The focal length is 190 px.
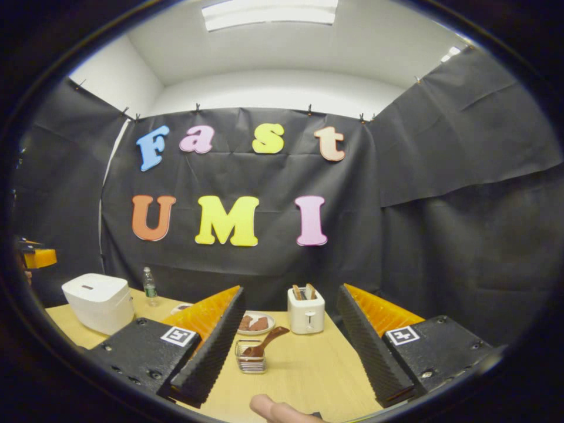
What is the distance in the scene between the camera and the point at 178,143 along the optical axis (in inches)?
39.91

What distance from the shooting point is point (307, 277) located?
94.6 cm

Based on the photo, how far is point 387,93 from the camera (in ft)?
4.200

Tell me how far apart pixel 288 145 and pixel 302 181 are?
0.292 metres

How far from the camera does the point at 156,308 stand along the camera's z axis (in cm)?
62.5

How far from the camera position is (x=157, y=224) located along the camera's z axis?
922 millimetres

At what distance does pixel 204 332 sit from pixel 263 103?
58.15 inches

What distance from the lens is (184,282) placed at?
2.952 ft

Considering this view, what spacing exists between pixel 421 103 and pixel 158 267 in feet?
5.935

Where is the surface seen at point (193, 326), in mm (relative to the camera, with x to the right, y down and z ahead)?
(-52, 75, 80)

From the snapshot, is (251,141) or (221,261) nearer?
(221,261)

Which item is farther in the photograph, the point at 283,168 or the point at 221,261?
the point at 283,168

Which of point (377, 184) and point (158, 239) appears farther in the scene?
point (377, 184)

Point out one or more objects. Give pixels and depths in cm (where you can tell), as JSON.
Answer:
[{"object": "lid", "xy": [86, 287]}, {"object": "toaster", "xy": [305, 310], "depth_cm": 56.1}, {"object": "spoon", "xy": [278, 332], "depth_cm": 36.4}, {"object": "plate", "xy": [254, 324], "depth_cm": 62.3}, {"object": "holder", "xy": [252, 362]}]

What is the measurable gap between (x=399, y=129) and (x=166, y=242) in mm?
1538

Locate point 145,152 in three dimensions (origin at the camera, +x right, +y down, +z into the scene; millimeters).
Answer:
(-903, -444, 935)

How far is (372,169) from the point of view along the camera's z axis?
1056mm

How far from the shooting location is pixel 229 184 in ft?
3.416
